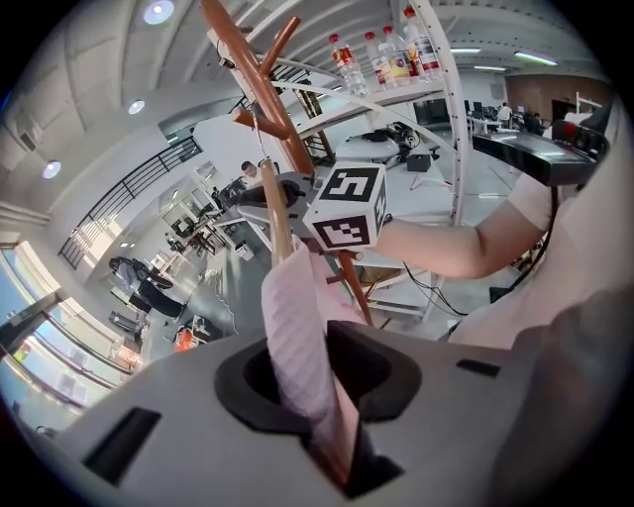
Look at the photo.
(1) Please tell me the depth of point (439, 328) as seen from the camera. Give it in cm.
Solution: Roughly 94 cm.
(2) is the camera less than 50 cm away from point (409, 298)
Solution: no
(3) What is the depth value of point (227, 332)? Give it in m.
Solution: About 1.52 m.
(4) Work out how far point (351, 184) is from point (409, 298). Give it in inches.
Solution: Close to 52 in.
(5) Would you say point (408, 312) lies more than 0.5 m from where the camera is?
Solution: yes
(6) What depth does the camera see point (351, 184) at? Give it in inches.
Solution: Depth: 5 in.
